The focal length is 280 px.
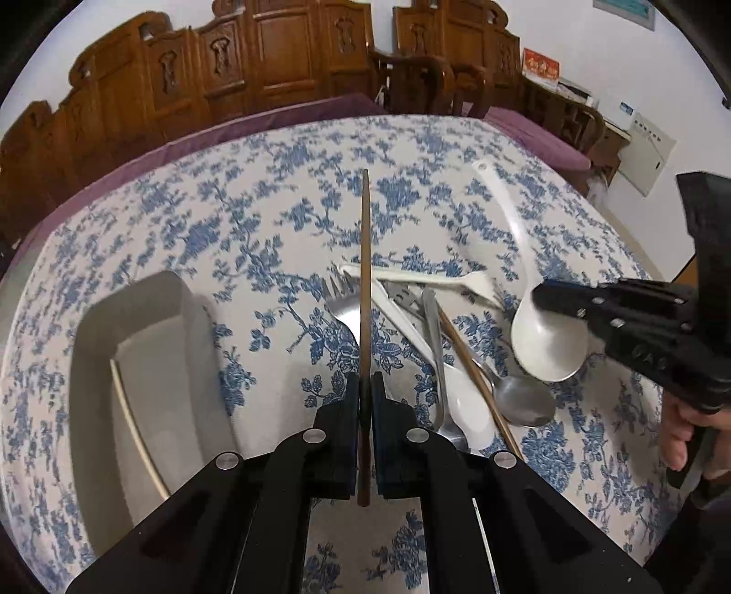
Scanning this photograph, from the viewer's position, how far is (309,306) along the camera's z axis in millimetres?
219

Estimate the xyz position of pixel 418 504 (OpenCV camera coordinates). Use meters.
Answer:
(0.033, 0.120, 0.142)

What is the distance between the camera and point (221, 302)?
21.9 centimetres

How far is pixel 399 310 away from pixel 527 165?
1.356 ft

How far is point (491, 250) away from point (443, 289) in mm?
82

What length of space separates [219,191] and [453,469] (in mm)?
388

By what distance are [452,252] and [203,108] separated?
1106mm

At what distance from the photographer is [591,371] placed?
189mm

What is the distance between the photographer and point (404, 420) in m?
0.087

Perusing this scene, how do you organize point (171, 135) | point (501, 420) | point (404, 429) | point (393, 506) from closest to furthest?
point (404, 429)
point (393, 506)
point (501, 420)
point (171, 135)

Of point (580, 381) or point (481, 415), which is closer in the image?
point (481, 415)

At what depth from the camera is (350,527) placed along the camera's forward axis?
0.438ft

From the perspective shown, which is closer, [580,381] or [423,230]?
[580,381]

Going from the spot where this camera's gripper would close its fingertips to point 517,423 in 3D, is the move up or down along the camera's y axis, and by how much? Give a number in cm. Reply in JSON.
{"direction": "down", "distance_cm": 4.3}

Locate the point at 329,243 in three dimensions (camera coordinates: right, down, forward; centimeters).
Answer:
(-3.4, -6.3, 25.7)

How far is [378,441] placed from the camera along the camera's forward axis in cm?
7.8

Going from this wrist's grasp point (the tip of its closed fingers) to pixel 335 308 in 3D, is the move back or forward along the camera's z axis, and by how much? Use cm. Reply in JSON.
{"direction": "forward", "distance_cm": 7.7}

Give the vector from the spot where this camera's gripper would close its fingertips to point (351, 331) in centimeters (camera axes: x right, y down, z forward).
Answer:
(-1.0, -2.0, 7.1)

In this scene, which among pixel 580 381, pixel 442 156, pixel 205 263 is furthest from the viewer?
pixel 442 156

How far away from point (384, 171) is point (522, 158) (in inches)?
11.89

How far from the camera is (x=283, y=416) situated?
17.1 cm

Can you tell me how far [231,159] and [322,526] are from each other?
0.478 metres

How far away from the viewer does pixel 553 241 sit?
0.280 meters

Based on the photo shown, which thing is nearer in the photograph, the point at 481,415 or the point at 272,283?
the point at 481,415

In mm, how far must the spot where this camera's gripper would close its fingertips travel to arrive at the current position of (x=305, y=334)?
89

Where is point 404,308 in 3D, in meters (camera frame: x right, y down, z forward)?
(0.031, -0.002, 0.219)

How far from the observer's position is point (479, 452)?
0.159 metres
